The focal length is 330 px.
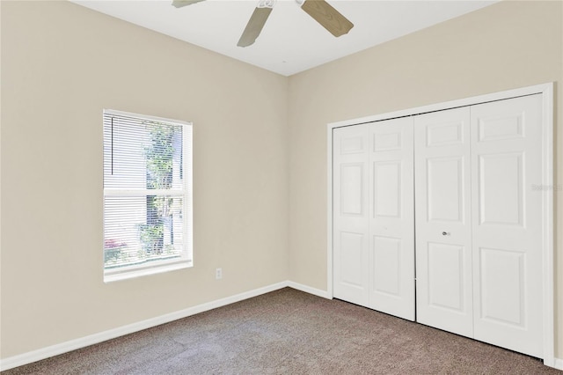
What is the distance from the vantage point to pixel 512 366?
248cm

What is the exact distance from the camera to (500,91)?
276cm

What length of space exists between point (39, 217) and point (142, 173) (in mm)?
909

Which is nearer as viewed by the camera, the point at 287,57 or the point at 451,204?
the point at 451,204

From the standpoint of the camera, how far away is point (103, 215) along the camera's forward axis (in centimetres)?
293

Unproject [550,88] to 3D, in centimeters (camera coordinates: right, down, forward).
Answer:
(203, -75, 251)

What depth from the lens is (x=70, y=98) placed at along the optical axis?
2.76 meters

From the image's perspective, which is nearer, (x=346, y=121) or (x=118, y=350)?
(x=118, y=350)

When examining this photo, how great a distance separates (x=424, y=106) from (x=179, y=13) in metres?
2.42

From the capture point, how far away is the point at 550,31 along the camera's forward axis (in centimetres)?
253

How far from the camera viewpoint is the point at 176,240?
349cm

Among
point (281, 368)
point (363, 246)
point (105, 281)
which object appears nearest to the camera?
point (281, 368)

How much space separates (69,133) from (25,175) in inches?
18.1

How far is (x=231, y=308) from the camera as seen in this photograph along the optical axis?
3721 millimetres

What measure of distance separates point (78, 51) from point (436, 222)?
353 centimetres

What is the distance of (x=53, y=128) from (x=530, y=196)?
3827 mm

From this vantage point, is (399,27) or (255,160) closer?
(399,27)

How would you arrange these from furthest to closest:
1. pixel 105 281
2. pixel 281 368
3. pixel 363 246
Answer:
pixel 363 246 > pixel 105 281 > pixel 281 368

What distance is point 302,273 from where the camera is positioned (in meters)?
4.39

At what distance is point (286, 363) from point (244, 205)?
1949 millimetres

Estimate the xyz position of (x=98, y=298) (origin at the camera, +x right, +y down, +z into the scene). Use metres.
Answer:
(-1.58, 0.97, 2.89)

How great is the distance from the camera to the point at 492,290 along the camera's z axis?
2.81 m

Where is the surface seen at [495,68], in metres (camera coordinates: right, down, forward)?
(1.80, -1.00, 2.80)
